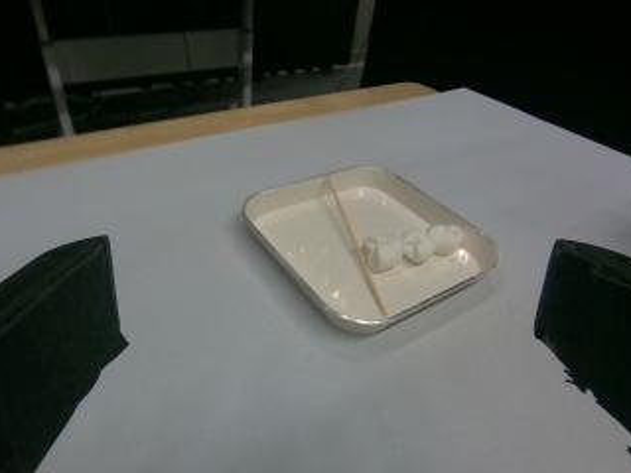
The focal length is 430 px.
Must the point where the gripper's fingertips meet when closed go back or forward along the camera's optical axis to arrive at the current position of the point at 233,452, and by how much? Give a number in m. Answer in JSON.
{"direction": "forward", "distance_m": 0.084}

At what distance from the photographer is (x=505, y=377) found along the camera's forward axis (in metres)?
0.25

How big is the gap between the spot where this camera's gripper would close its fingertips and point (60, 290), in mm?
64

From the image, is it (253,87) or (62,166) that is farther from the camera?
(253,87)

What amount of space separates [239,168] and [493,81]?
835mm

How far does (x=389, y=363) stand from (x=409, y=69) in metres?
1.16

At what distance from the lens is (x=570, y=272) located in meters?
0.08

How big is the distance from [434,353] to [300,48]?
2363 millimetres

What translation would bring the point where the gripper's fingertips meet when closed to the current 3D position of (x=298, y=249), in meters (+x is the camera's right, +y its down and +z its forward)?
(-0.014, 0.002, 0.203)

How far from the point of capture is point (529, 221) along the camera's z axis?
386 mm

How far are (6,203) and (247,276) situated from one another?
0.682ft

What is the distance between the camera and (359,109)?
55.2cm

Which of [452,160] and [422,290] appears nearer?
[422,290]

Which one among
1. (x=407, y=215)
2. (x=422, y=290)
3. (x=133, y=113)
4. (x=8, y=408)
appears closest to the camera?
(x=8, y=408)

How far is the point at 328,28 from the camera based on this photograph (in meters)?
2.39

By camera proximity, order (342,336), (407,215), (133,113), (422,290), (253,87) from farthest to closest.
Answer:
(253,87)
(133,113)
(407,215)
(422,290)
(342,336)

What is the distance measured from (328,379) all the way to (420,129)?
372 mm

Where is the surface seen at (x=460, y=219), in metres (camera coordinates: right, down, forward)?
(0.112, -0.013, 0.340)

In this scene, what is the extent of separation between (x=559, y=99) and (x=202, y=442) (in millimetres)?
964

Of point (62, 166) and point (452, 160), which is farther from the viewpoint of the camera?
point (452, 160)

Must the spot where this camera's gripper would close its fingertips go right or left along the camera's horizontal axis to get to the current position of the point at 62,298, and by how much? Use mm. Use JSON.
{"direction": "left", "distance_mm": 43}

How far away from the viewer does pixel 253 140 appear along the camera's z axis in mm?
452

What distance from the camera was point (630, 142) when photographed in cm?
80.4

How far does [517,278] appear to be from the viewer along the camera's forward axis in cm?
32.2

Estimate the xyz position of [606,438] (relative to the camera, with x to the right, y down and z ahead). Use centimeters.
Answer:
(15.0, 10.4, 23.0)

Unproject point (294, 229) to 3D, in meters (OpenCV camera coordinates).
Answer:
(-0.017, -0.005, 0.334)

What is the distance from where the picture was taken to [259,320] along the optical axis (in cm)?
26.2
